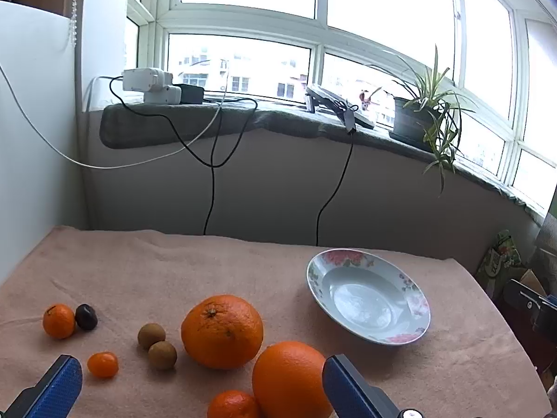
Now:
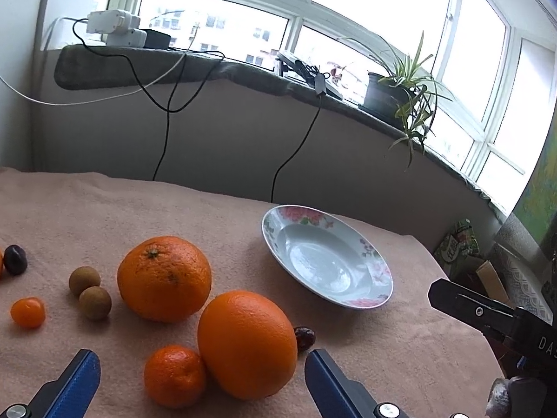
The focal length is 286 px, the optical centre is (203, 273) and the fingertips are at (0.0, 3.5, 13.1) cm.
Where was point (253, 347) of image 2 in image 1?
[299, 389]
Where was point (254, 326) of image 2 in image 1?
[299, 372]
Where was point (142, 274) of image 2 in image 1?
[203, 331]
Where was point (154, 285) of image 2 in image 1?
[214, 340]
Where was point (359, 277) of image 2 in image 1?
[399, 313]
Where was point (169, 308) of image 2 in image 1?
[227, 358]
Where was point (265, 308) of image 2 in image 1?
[309, 355]
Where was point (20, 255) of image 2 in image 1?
[90, 313]
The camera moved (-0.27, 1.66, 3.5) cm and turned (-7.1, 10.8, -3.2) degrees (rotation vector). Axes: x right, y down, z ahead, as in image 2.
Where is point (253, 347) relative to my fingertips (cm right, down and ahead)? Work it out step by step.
In image 1: (299, 389)
Lens distortion: too large to triangulate
Depth by eye ≈ 15.9 cm
Right of the camera = (x − centre x) × depth ÷ focal length = (253 − 203) × 15.9 ÷ 286 = 2.8 cm
Down from the camera = (y − centre y) × depth ÷ focal length = (347 − 273) × 15.9 ÷ 286 = 4.1 cm
From the fingertips = (right, down, depth) − fingertips = (2.8, 4.1, 15.9) − (0.0, 3.5, 13.1) = (2.8, 0.6, 2.8) cm
Between the fingers? no
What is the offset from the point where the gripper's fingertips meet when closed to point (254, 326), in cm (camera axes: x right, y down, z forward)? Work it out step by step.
In image 1: (299, 372)
Lens distortion: too large to triangulate
Depth by eye ≈ 16.4 cm
Right of the camera = (x − centre x) × depth ÷ focal length = (254 − 203) × 16.4 ÷ 286 = 2.9 cm
Down from the camera = (y − centre y) × depth ÷ focal length = (326 − 273) × 16.4 ÷ 286 = 3.0 cm
From the fingertips = (right, down, depth) − fingertips = (2.9, 3.0, 16.4) − (0.0, 3.5, 13.1) = (2.9, -0.5, 3.3) cm
Between the fingers? no
